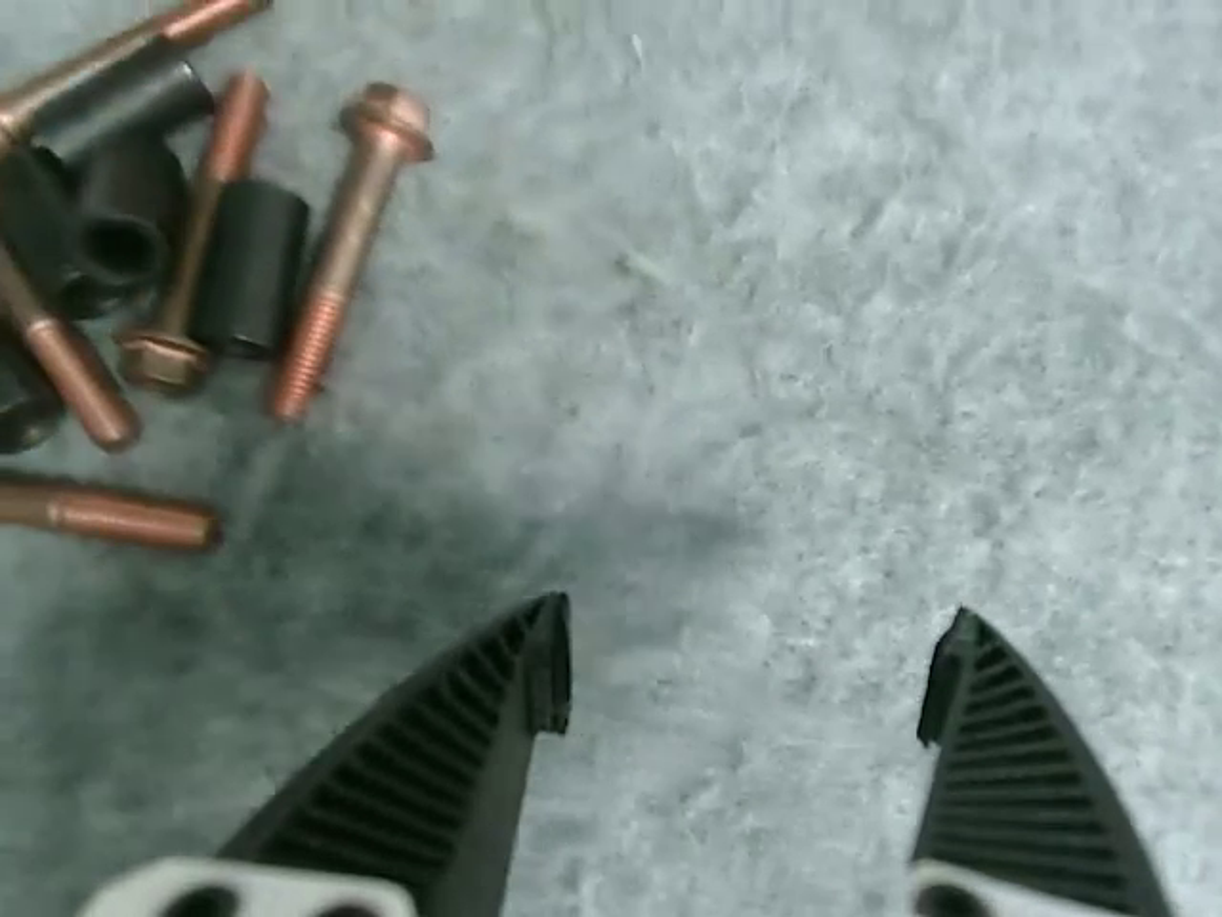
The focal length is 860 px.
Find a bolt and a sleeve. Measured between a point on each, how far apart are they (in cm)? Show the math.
Bolt: pixel (350, 249), depth ≈ 18.4 cm
Sleeve: pixel (249, 266), depth ≈ 17.8 cm
Offset across the image ≈ 1.9 cm
Depth offset = 18.4 - 17.8 = 0.6 cm
Straight-line distance = sqrt(offset across the image^2 + depth offset^2) = sqrt(1.9^2 + 0.6^2) = 2.0 cm
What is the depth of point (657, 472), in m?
0.179
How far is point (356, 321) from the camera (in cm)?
18.6
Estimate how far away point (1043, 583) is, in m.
0.172
